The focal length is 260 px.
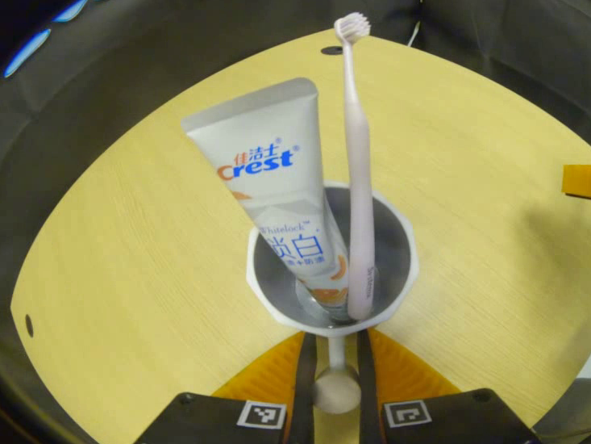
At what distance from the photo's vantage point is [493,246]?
184mm

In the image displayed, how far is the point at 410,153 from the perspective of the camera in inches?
9.81

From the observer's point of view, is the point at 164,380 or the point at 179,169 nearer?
the point at 164,380

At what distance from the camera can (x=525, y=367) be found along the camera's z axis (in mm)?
122

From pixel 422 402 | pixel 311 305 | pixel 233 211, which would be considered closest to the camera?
pixel 422 402

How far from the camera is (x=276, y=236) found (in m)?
0.09

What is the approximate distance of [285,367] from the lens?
0.10 m

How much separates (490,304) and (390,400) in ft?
0.55

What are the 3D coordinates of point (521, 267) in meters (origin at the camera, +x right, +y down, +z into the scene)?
(0.210, 0.050, 0.168)

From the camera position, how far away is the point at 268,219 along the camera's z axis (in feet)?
0.29

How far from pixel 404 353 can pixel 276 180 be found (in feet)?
0.34

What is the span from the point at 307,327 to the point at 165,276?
200 mm

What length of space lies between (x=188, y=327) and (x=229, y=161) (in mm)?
212

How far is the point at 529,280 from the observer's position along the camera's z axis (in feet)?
0.52

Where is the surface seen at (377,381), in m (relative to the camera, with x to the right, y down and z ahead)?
(0.030, 0.072, 0.079)

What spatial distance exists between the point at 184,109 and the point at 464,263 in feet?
1.58

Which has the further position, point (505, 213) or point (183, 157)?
point (183, 157)

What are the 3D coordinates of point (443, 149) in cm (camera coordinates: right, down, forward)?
(16.5, -9.6, 24.5)

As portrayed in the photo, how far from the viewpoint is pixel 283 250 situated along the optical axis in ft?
0.32

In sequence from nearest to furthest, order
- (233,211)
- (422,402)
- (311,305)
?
(422,402) → (311,305) → (233,211)

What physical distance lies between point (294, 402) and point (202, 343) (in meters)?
0.17

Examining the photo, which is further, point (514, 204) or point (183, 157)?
point (183, 157)

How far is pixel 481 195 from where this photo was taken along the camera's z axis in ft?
0.69
